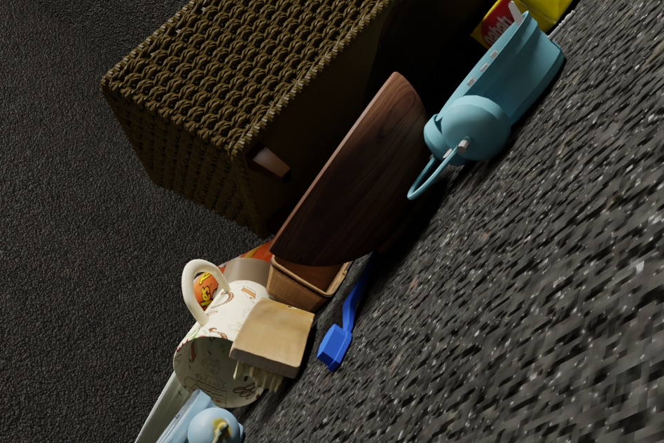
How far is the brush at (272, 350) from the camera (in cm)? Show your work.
Edges: (285, 304), (258, 387)
True size parallel to the image plane ≈ 6.6 cm
Size in pixels = √((285 - 258)² + (387 - 304)²) = 87 px
Focal length ≈ 640 px
Depth = focal length · true size / size in pixels = 640 · 6.6 / 87 = 48.6 cm
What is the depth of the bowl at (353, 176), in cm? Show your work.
Edges: (410, 83), (287, 261)
True size parallel to the image plane ≈ 14.8 cm
Size in pixels = √((410 - 287)² + (261 - 83)²) = 216 px
Depth = focal length · true size / size in pixels = 640 · 14.8 / 216 = 43.9 cm
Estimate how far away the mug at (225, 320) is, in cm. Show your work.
Edges: (235, 258), (235, 408)
True size parallel to the image plane ≈ 13.3 cm
Size in pixels = 408 - 258 = 150 px
Depth = focal length · true size / size in pixels = 640 · 13.3 / 150 = 56.7 cm
